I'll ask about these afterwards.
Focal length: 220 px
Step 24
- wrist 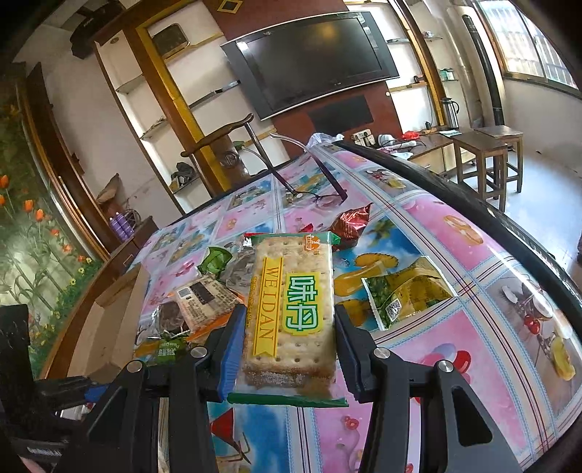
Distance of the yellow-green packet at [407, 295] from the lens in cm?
about 14.4 cm
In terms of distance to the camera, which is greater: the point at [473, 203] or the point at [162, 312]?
the point at [162, 312]
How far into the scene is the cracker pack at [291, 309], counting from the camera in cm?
about 10.9 cm
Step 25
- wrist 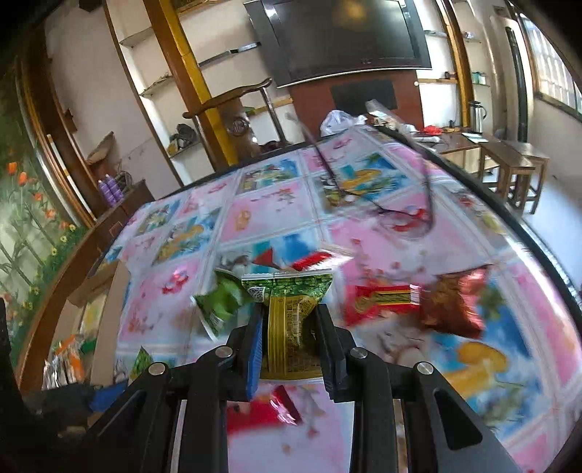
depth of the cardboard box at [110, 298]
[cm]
about 24.7 cm
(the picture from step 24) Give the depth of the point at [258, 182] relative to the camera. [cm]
about 64.6 cm
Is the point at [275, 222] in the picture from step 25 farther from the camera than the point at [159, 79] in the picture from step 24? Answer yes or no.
no
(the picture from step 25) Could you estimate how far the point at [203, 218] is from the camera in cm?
about 39.5 cm
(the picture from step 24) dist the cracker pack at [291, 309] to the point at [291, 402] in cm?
about 4.7 cm
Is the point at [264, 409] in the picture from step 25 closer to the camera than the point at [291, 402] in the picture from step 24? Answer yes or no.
no
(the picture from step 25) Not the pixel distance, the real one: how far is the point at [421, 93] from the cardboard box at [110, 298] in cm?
about 216.8 cm
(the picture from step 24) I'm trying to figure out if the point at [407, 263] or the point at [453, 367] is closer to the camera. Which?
the point at [453, 367]
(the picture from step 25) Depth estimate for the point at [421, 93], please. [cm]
about 123.7 cm
